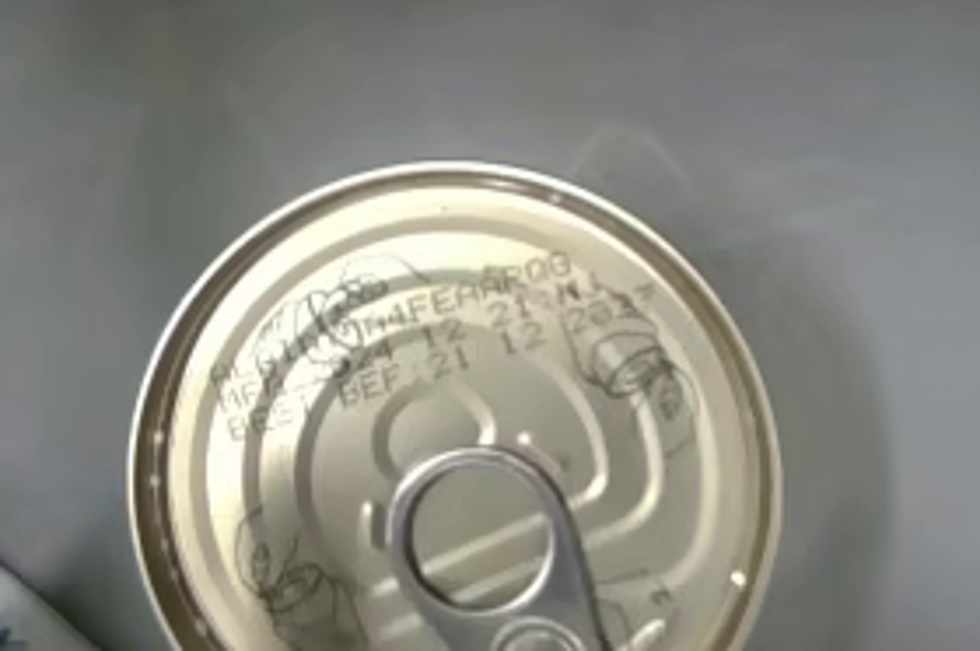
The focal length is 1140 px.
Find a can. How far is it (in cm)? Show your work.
Pixel: (456, 453)
Opposite edges: (131, 483), (778, 483)
Apparent span = 778 − 131 = 647 px
Real span ≈ 7.7 cm
Depth = focal length × real span ÷ apparent span = 1140 × 7.7 ÷ 647 = 13.6 cm
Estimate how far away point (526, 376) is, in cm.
13.5
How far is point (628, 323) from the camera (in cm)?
13.4
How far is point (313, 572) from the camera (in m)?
0.135
